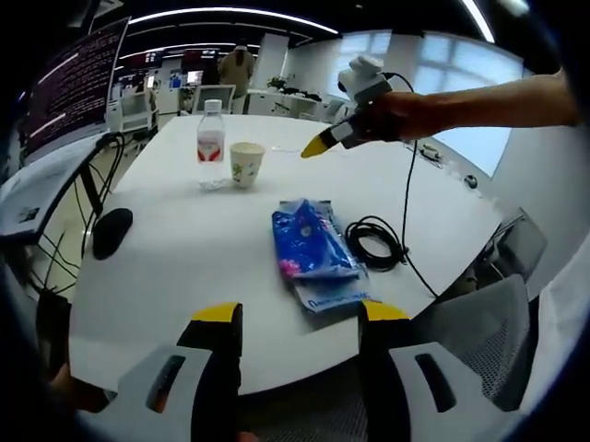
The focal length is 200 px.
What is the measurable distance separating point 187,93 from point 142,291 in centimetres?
527.9

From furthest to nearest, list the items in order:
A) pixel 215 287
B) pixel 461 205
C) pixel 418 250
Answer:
pixel 461 205, pixel 418 250, pixel 215 287

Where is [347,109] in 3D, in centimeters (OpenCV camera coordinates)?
(79.2, -190.6, 292.6)

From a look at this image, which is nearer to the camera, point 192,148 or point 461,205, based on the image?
point 192,148

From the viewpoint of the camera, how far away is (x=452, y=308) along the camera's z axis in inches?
8.33

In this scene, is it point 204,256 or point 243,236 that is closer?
point 204,256

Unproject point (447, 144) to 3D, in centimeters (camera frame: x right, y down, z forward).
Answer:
(194.9, -100.2, 191.3)

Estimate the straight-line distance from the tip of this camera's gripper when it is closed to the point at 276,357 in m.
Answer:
0.102

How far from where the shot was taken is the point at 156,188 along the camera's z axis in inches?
12.67

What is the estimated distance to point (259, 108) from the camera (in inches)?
111.21

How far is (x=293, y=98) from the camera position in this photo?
3165 millimetres

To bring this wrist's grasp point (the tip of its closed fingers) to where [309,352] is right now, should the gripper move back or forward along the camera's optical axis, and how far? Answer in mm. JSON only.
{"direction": "forward", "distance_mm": 50}

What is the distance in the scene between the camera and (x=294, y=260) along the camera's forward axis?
0.801 ft

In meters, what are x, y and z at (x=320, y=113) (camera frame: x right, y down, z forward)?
(0.330, -1.828, 3.017)

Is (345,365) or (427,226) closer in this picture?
(345,365)

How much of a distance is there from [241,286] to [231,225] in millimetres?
113

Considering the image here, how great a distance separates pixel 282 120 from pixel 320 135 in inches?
33.16

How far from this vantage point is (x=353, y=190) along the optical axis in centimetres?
48.7

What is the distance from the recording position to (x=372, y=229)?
0.354 m

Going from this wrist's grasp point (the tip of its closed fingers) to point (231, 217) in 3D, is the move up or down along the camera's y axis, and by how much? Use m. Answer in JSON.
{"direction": "up", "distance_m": 0.053}

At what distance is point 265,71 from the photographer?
430.5 cm

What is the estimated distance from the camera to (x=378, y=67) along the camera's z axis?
0.633ft

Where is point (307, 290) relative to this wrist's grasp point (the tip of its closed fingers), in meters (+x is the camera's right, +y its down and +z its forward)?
(0.010, 0.034, 0.097)

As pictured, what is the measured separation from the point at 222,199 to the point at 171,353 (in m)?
0.319

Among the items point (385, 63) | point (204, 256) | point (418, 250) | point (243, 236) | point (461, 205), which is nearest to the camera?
point (204, 256)

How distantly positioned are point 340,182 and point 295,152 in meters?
0.199

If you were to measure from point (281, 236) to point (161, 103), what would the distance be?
17.420 feet
